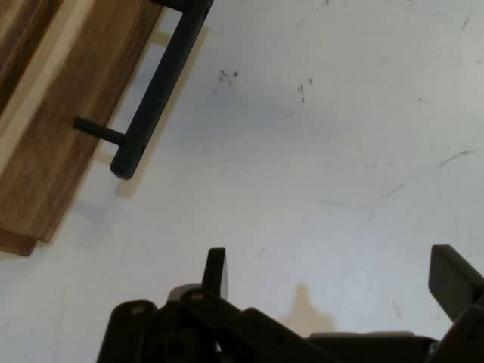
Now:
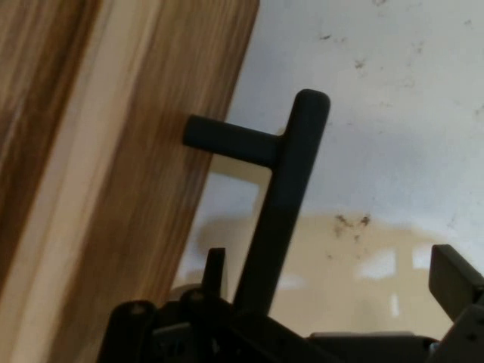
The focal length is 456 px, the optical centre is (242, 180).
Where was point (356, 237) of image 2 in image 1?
[230, 81]
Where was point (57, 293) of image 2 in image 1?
[81, 17]
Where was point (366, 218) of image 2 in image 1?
[236, 73]
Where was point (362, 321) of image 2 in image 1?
[227, 124]
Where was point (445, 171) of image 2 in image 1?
[279, 52]
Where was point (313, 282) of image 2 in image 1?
[203, 103]
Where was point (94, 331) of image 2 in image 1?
[88, 59]
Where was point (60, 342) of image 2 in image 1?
[77, 42]
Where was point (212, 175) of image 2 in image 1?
[152, 44]
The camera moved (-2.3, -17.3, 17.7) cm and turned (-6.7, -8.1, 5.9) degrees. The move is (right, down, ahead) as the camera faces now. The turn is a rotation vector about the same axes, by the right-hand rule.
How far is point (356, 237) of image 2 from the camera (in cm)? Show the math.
In image 1: (230, 81)
Lens distortion: small
Without the rotation = (230, 81) rotated by (6.7, 8.1, -5.9) degrees = (282, 21)
Disparity in y = 21 - 237 = -216 px
Pixels from centre = 21 - 180 = -159 px
Depth = (focal length * move down - pixels from centre * move ahead) / disparity = (456 * (-17.3) - (-159) * 17.7) / (-216) = (-7888.8 - (-2814.3)) / (-216) = -5074.5 / (-216) = 23.5 cm
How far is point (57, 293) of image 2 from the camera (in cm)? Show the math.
In image 1: (81, 17)
Lens distortion: small
Without the rotation = (81, 17) rotated by (6.7, 8.1, -5.9) degrees = (126, -23)
Disparity in y = -23 - 293 = -316 px
Pixels from centre = -23 - 180 = -203 px
Depth = (focal length * move down - pixels from centre * move ahead) / disparity = (456 * (-17.3) - (-203) * 17.7) / (-316) = (-7888.8 - (-3593.1)) / (-316) = -4295.7 / (-316) = 13.6 cm
